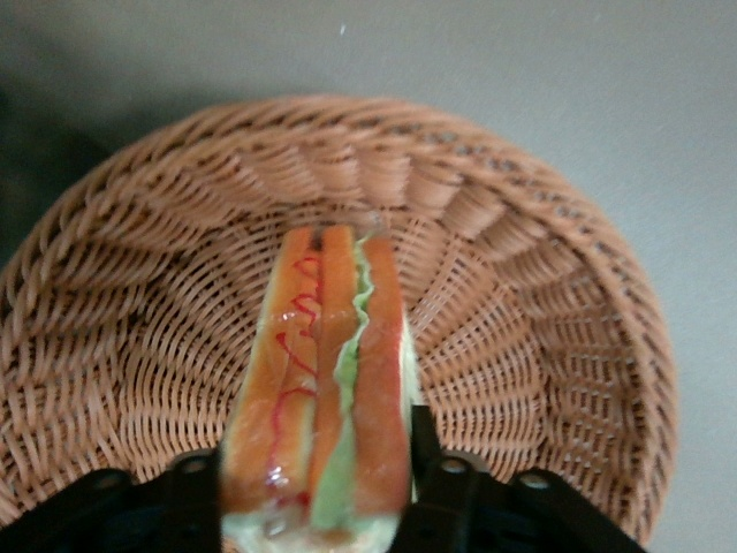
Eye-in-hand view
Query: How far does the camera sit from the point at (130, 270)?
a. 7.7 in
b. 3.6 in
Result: a
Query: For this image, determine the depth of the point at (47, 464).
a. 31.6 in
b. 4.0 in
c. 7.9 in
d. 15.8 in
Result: c
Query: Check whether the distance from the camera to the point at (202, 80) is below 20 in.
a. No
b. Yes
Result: b
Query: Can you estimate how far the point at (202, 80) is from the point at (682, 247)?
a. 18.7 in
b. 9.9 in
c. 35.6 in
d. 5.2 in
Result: b
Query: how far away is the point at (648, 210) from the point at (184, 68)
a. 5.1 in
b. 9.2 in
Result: b
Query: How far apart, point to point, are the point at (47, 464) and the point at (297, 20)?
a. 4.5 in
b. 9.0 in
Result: b
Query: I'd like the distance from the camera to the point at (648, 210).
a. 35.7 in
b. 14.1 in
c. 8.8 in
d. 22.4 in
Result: c
